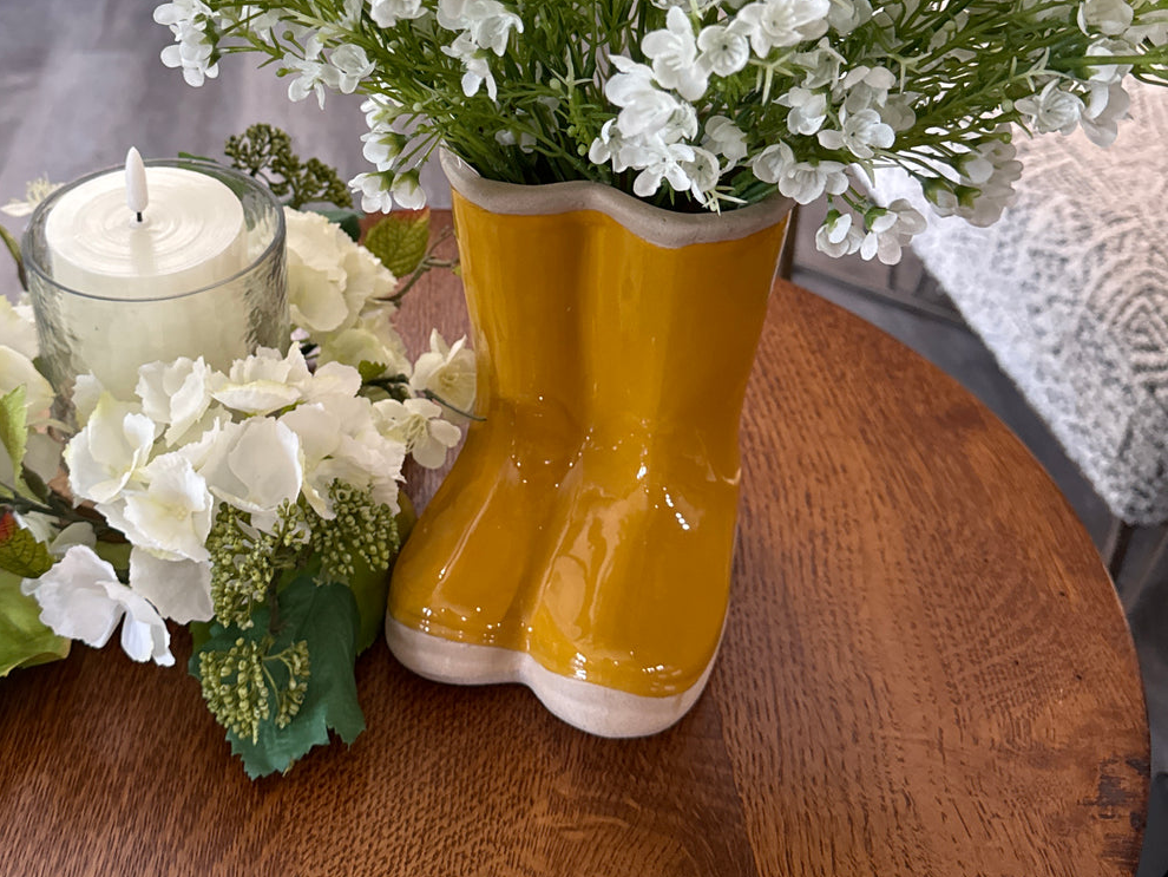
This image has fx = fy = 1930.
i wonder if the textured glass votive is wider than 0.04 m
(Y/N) Y
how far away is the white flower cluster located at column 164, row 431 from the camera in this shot 0.681 m
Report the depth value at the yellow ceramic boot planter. 0.714 m
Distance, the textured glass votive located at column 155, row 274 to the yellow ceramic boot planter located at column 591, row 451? 0.173 m
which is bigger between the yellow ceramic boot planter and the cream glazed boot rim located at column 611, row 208 the yellow ceramic boot planter
